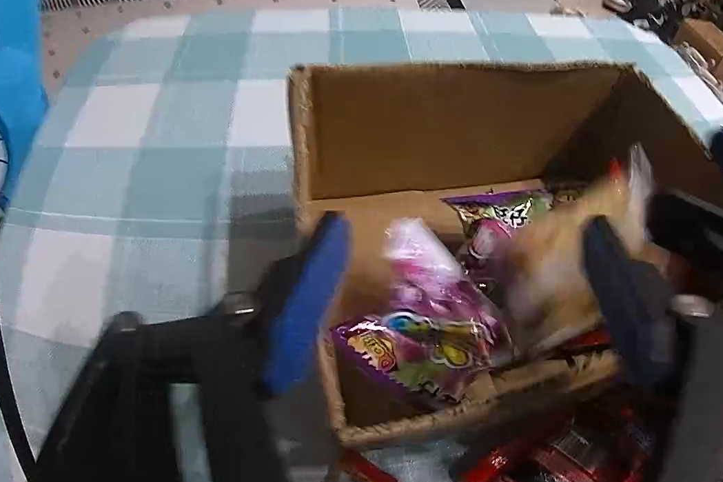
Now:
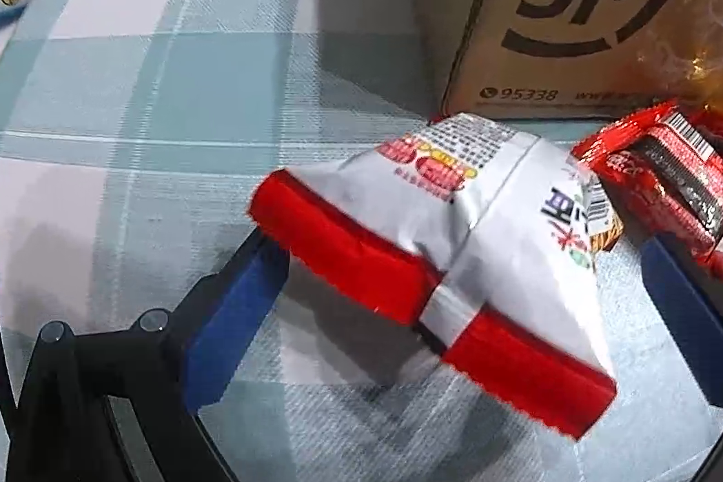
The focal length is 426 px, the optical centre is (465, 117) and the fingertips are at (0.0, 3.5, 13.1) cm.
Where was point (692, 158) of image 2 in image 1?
[580, 477]
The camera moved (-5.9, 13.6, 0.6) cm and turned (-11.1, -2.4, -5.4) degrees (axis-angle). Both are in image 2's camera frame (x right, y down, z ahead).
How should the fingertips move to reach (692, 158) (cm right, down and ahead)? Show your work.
Match in image 1: (580, 477)
Lens distortion: too large to triangulate
Depth by eye ≈ 18.1 cm
Right of the camera ≈ 10.7 cm
Down from the camera ≈ 2.0 cm
Offset = (right, down, depth) - fingertips = (10.7, 2.0, 18.1) - (0.0, 3.5, 13.1) = (10.7, -1.5, 5.0) cm
Would the fingertips close on that exact spot? no
